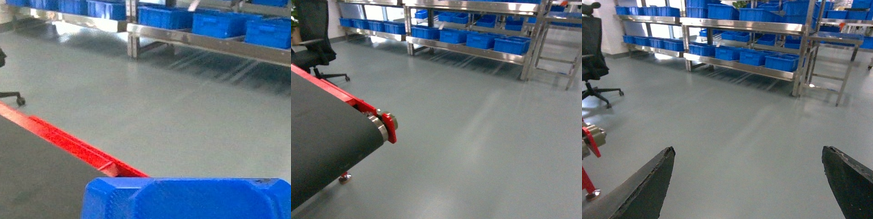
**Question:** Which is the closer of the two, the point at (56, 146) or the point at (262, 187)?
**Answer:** point at (262, 187)

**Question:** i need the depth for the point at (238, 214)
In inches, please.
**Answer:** 3

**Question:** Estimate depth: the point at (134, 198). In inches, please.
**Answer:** 3

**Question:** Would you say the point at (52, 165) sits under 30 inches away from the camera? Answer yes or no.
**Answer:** Yes.

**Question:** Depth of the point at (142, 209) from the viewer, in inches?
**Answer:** 3

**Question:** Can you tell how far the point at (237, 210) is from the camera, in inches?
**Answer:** 3

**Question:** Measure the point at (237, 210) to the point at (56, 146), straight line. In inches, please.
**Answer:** 20

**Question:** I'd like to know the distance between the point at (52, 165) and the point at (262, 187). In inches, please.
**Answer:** 18

